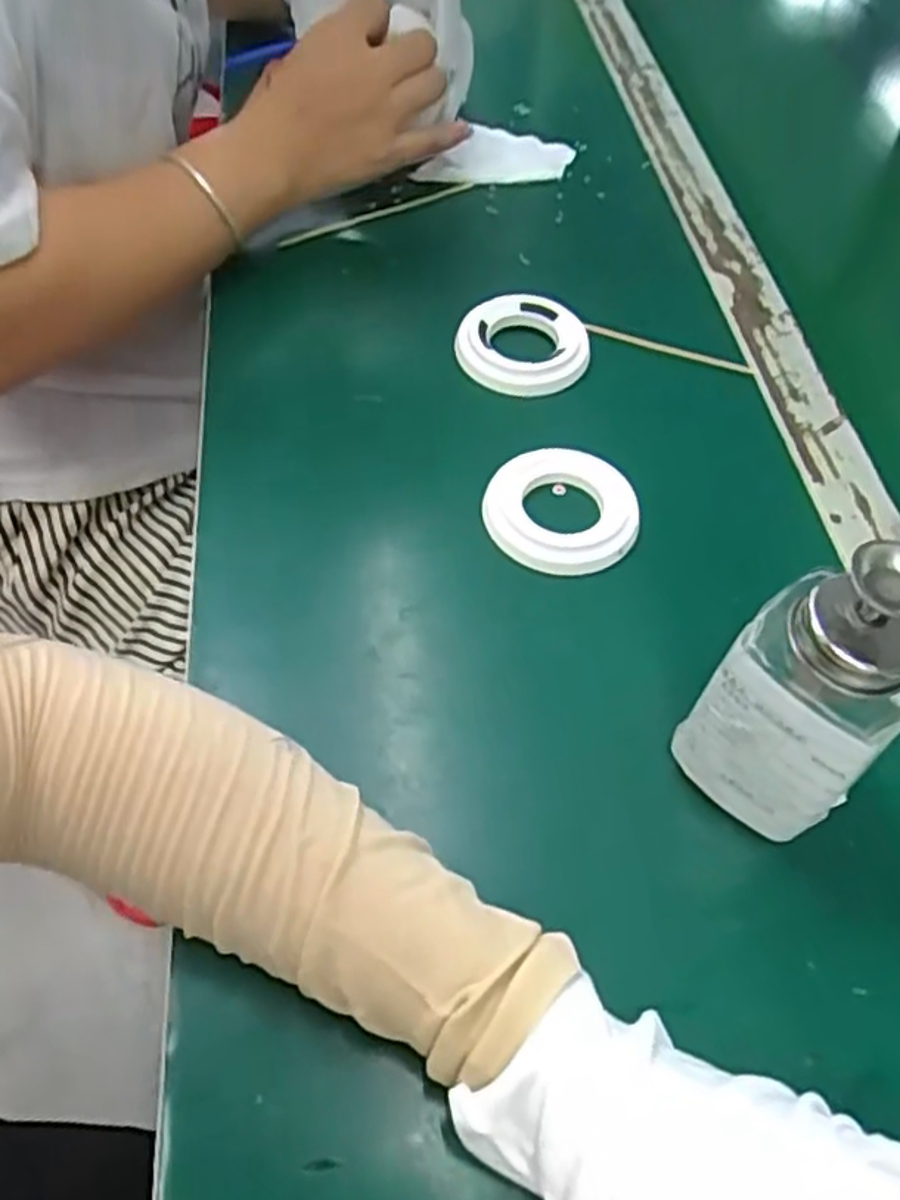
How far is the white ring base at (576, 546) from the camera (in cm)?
41.6
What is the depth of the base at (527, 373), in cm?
48.7
